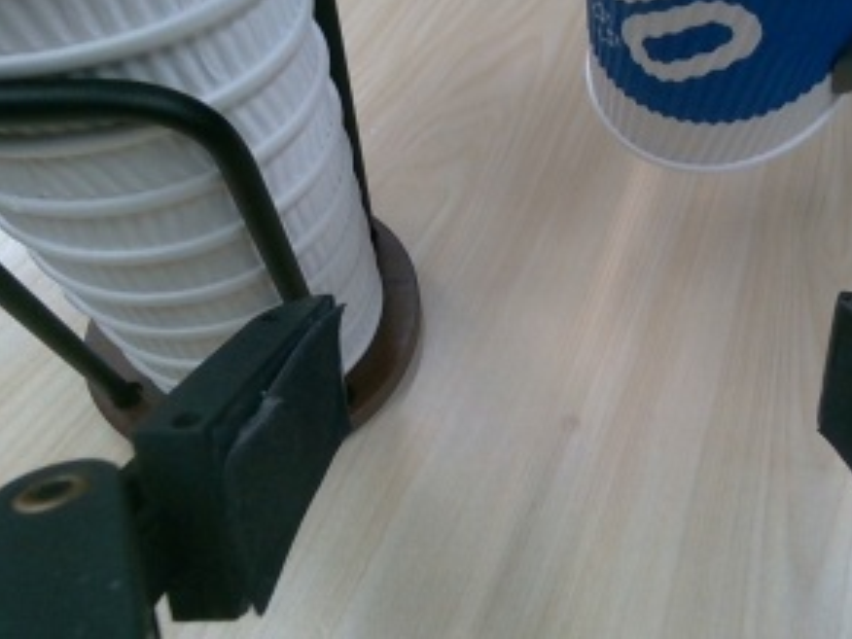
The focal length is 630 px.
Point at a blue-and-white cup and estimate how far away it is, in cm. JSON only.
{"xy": [725, 18], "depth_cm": 12.6}
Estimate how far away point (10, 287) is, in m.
0.140
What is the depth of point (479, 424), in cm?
20.2
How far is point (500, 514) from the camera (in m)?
0.186
